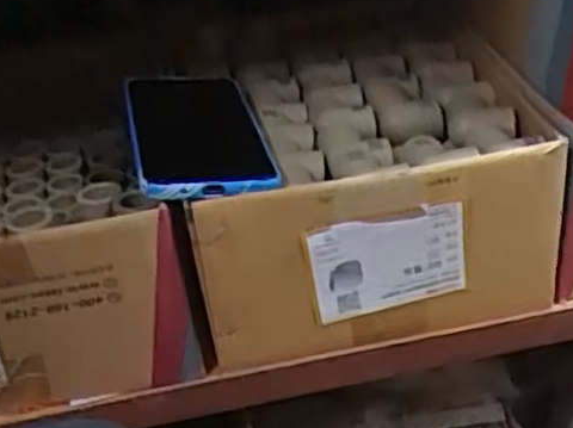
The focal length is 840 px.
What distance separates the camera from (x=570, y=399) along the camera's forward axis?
0.815m

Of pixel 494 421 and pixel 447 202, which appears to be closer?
pixel 447 202

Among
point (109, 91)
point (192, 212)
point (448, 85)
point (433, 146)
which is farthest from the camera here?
point (109, 91)

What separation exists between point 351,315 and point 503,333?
10.0cm

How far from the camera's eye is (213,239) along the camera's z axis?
0.453 metres

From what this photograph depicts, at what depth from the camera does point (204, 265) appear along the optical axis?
462 millimetres

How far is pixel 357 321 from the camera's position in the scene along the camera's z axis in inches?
19.70

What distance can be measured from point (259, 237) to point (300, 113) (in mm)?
123

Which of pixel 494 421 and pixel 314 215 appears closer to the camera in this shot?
pixel 314 215

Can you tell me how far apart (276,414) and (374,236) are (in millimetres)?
274

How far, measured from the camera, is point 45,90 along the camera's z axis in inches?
26.10

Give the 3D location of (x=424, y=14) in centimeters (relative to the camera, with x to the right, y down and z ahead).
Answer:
(12.8, -18.4, 78.5)

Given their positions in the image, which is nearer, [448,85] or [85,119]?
[448,85]

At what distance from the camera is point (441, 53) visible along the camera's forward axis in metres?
0.615

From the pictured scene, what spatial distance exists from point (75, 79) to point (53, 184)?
0.341 ft

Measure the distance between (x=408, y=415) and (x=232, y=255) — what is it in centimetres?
30.3

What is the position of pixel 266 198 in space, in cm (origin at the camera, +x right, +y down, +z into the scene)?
(-1.0, -0.8, 44.5)

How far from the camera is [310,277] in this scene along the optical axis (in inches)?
18.72

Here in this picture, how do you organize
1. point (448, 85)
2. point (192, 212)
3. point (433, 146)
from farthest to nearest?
1. point (448, 85)
2. point (433, 146)
3. point (192, 212)

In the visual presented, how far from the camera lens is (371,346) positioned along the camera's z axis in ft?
1.667

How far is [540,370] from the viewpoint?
79.6cm

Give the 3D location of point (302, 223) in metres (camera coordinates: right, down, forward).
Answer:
(0.009, 0.005, 0.454)

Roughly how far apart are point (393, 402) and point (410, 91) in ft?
0.872
